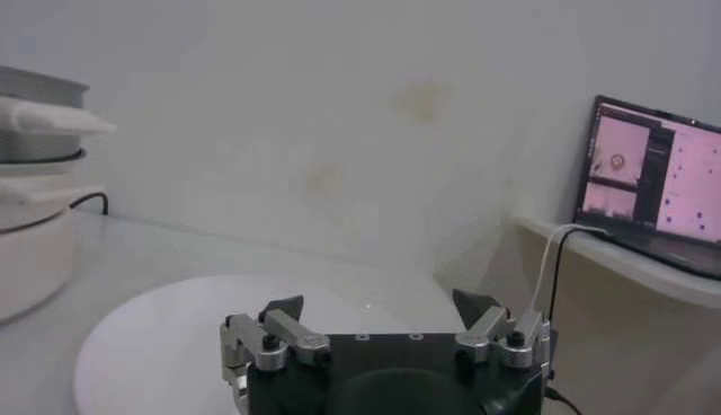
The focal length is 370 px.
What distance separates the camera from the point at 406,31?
642 mm

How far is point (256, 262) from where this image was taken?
0.604m

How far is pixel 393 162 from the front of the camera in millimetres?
690

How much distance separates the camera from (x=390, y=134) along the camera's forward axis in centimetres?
67.8

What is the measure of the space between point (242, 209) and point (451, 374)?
603 mm

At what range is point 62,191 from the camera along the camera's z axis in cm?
31.2

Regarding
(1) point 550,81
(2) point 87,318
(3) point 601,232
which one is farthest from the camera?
(1) point 550,81

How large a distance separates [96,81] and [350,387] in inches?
28.93

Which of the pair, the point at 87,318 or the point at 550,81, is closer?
the point at 87,318

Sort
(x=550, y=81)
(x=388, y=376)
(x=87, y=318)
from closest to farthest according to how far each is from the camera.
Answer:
(x=388, y=376) → (x=87, y=318) → (x=550, y=81)

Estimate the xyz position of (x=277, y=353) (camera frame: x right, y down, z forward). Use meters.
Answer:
(-0.033, 0.053, 0.142)

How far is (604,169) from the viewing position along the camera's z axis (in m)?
0.704

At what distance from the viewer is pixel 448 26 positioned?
2.124 ft

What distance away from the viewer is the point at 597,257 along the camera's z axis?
0.503 metres

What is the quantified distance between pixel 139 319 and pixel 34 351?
0.078 metres

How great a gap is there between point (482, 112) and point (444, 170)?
0.128 metres

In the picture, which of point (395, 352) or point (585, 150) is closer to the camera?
point (395, 352)

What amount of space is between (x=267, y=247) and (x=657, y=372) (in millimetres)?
823

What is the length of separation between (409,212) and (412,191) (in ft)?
0.136

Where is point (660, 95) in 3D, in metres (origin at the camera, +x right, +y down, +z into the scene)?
(0.579, -0.231, 0.715)

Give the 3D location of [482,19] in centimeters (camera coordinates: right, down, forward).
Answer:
(21.1, -34.3, 65.1)

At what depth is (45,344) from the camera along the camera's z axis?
1.053 ft
